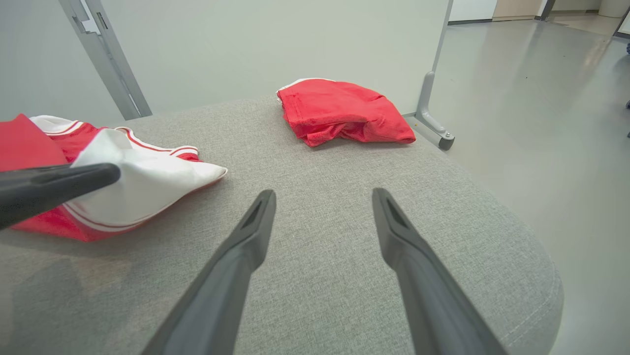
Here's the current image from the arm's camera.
Pixel (343, 246) — depth? Answer in a sentence.

It's 204 millimetres away.

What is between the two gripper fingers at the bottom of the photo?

Nothing, they are open and empty

Check which of the castered metal leg seen at (435, 126) and the spot seen at (143, 183) is farther from the camera. Tell me briefly.

Probably the castered metal leg.

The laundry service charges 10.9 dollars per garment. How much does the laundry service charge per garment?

10.9 dollars

Estimate depth: pixel (263, 336). Tell me briefly.

155 millimetres, roughly.

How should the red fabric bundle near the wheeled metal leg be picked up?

Pinch a raised fold and lift gently

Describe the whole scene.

A grey surface with a rounded edge holds a red fabric bundle near the back and a red and white striped-trim garment on the left. Two dark gripper fingers reach in from the bottom, and another dark tool is at the left edge. Behind are a pale panel with a wheeled metal leg and a shiny grey floor.

